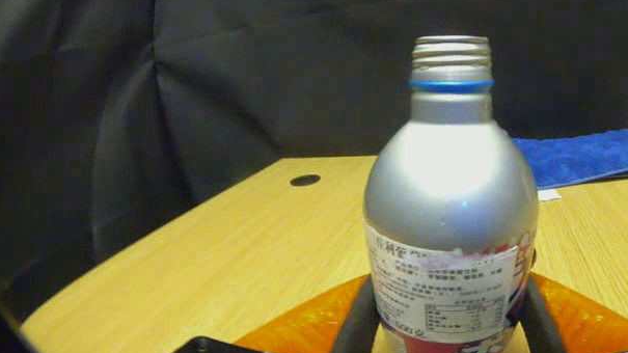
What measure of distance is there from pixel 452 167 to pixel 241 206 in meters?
0.377

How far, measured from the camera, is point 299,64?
485 mm

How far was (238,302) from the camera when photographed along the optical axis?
0.807 feet

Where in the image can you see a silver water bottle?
(451, 187)

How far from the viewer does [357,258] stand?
0.273 metres

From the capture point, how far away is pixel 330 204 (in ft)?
1.263

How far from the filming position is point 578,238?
0.196m

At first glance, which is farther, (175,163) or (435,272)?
(175,163)

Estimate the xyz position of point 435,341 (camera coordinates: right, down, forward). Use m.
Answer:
(0.033, 0.063, 0.092)

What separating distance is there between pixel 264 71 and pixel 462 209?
49.8 cm

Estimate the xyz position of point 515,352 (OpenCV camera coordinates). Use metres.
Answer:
(0.097, 0.118, 0.137)

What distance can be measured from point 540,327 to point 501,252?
0.142 feet

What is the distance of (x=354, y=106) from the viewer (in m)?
0.482

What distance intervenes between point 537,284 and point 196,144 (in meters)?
0.640

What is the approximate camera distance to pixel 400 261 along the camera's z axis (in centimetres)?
8.7

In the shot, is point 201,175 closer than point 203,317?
No

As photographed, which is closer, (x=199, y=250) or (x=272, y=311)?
(x=272, y=311)

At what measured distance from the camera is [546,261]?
189 millimetres
